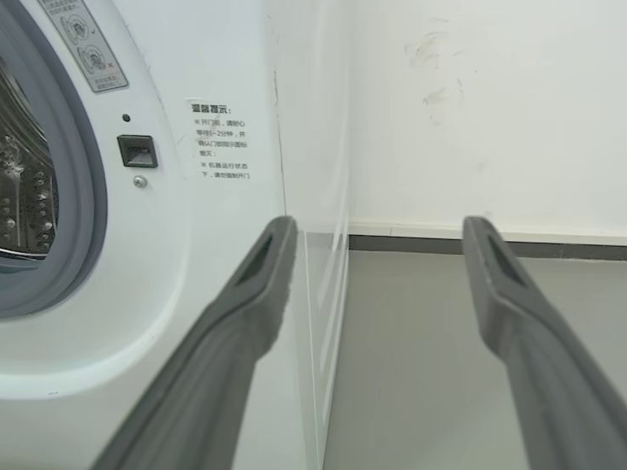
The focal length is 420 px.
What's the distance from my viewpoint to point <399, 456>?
23.4 in
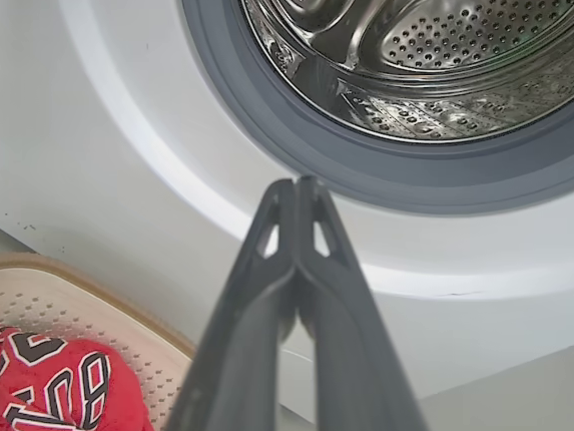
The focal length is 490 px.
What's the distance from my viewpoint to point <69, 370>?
16.7 in
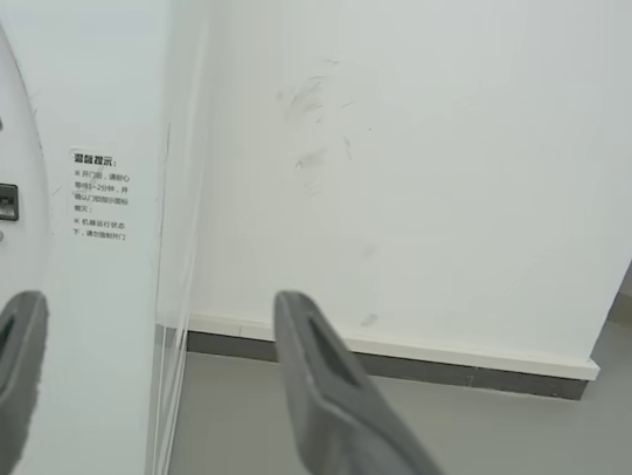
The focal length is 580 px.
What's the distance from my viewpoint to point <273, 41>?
33.5 in
